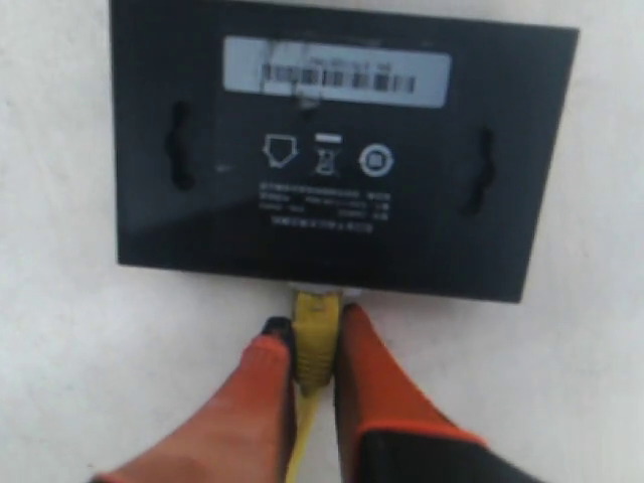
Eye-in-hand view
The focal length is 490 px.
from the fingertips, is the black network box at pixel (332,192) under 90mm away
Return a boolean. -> True
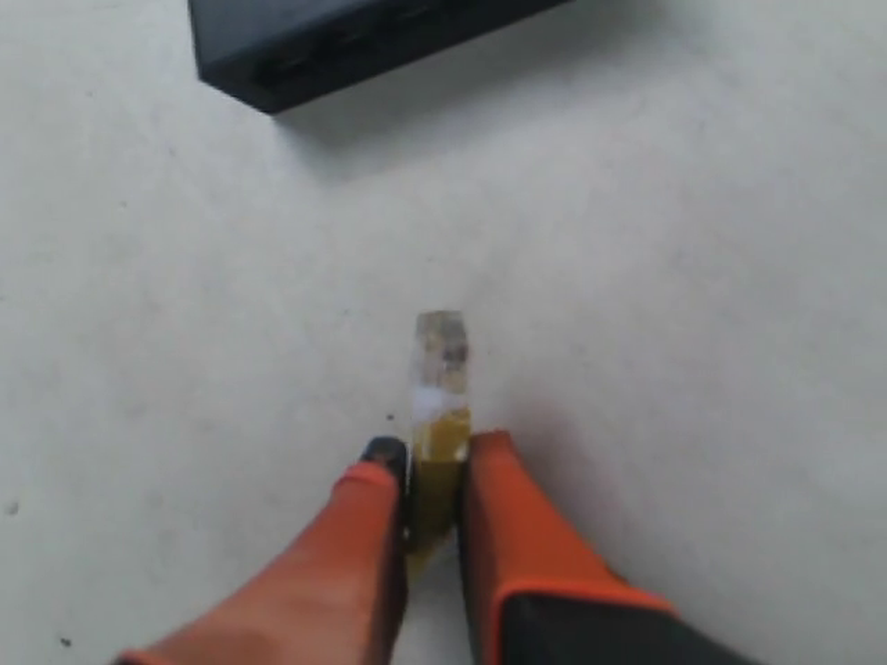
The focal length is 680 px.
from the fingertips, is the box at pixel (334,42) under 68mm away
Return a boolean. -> False
